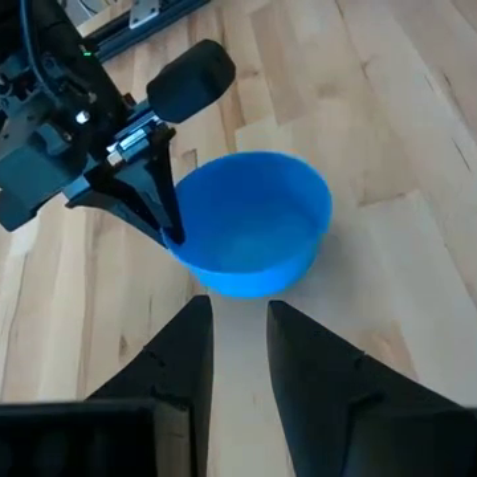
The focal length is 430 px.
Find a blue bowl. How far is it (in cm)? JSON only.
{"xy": [255, 198], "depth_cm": 33.8}
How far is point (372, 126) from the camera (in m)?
0.353
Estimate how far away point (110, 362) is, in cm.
36.2
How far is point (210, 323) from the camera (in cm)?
9.1
